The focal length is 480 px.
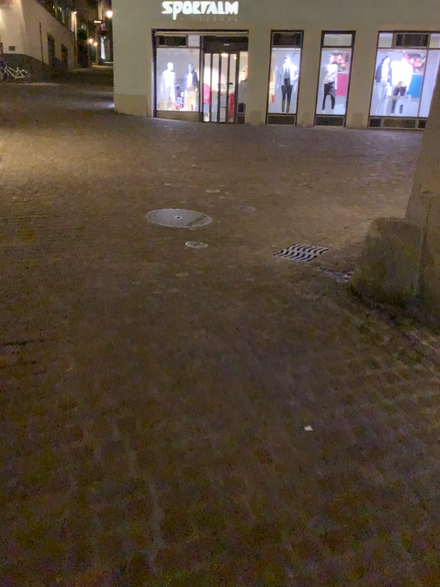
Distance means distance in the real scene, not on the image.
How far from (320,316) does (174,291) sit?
980mm

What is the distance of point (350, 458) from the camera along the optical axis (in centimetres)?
191

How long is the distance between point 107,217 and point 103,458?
3.33 meters

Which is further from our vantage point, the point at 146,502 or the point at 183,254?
the point at 183,254

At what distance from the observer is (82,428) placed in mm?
1932

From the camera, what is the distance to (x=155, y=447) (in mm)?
1865

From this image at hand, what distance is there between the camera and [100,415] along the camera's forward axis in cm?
202

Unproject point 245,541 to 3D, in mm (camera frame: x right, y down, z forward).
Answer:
(82, 797, 1518)

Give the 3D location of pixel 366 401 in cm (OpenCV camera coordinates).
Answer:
(69, 54, 228)

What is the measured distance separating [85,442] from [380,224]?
96.8 inches

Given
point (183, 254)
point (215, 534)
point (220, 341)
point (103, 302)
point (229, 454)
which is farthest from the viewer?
point (183, 254)

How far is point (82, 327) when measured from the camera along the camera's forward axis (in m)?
2.70

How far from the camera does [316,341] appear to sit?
2762mm

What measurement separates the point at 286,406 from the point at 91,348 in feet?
3.41

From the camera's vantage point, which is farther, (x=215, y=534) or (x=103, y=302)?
(x=103, y=302)

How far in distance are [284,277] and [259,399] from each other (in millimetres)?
1545

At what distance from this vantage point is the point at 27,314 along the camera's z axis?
2818 mm

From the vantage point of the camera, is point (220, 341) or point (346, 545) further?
point (220, 341)

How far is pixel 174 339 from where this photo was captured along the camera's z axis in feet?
8.73

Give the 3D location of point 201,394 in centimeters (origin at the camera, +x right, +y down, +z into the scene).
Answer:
(-8, 49, 222)

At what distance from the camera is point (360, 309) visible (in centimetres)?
318

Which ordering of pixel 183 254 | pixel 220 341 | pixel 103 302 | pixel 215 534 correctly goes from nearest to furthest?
pixel 215 534
pixel 220 341
pixel 103 302
pixel 183 254

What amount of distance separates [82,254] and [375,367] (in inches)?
93.5
